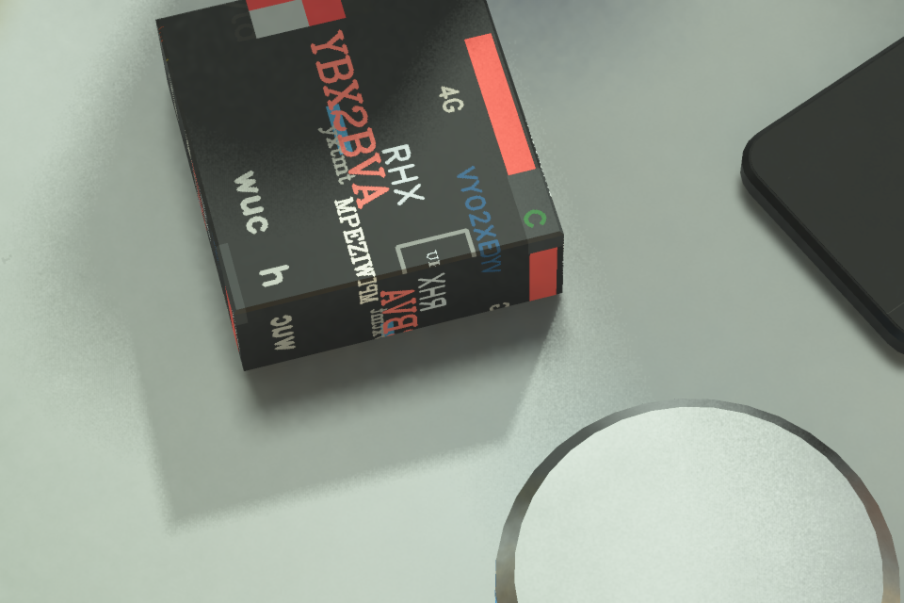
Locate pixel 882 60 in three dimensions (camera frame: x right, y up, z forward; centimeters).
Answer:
(10.3, 5.8, 70.8)

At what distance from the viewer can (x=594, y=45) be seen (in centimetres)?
72.1

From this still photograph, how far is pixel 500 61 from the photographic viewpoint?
68.5 centimetres

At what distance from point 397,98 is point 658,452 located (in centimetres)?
11.0

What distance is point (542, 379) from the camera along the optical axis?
67.8 cm

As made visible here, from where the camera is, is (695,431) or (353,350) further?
(353,350)

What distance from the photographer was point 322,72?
685mm

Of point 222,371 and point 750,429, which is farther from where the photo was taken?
point 222,371

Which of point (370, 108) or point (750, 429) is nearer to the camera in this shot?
point (750, 429)

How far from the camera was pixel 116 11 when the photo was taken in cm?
72.9

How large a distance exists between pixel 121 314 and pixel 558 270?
4.05 inches

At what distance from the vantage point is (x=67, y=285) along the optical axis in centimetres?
69.2

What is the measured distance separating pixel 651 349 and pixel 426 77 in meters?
0.082

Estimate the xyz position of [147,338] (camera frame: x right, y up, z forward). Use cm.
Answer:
(-7.1, -0.9, 68.5)

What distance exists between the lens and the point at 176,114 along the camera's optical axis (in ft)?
2.323

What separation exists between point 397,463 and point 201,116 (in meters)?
0.092

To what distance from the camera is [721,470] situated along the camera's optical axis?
2.057 ft
